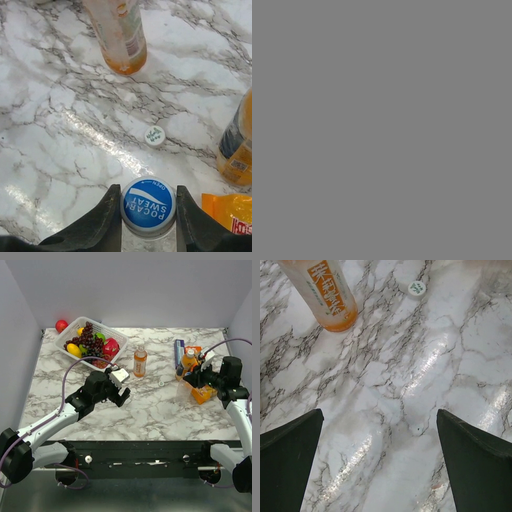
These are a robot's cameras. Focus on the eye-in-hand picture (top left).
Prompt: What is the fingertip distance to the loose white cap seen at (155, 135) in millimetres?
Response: 207 millimeters

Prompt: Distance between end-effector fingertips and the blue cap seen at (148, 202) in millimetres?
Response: 24 millimeters

